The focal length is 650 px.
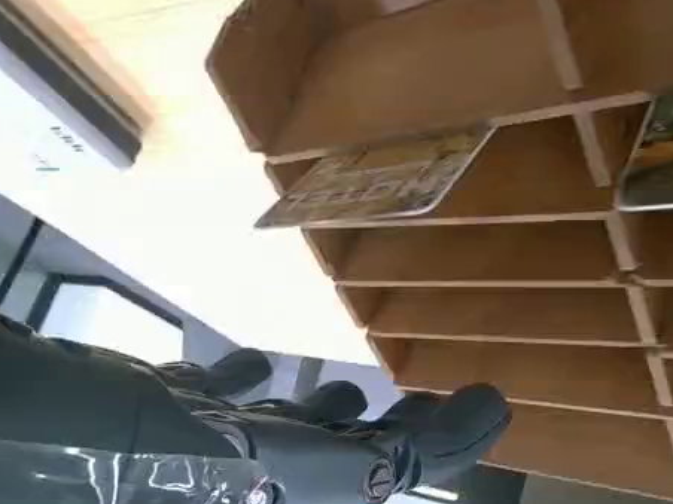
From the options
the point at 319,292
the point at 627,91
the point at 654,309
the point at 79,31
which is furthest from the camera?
the point at 319,292

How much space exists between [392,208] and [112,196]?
0.384 m

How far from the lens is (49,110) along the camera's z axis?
32.6 cm

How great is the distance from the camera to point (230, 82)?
187mm

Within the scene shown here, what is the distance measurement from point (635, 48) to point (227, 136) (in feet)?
0.829

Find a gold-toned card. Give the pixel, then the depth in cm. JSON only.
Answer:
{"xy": [377, 183], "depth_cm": 14.9}

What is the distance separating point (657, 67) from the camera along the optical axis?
0.127 meters

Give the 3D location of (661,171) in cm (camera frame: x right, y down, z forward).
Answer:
(5.5, -1.4, 10.8)

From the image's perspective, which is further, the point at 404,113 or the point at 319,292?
the point at 319,292

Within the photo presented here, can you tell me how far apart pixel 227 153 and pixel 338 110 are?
0.193 meters

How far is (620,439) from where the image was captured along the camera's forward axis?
21.2 cm

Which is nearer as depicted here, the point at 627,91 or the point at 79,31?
the point at 627,91

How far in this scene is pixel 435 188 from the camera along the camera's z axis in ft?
0.440

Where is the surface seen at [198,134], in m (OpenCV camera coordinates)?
(-0.077, -0.066, 0.359)

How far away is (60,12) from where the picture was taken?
0.970 ft

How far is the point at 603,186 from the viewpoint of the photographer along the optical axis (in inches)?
5.83

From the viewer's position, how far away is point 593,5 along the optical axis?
14.1 cm

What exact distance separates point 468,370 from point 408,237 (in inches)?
2.18
